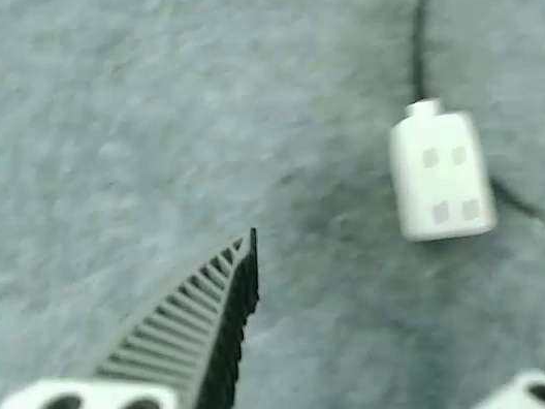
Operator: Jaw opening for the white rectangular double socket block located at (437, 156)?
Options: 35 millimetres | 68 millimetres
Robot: 35 millimetres
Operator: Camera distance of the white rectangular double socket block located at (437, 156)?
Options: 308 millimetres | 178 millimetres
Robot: 178 millimetres
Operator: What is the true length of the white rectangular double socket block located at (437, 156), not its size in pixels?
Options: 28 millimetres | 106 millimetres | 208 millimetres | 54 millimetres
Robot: 54 millimetres
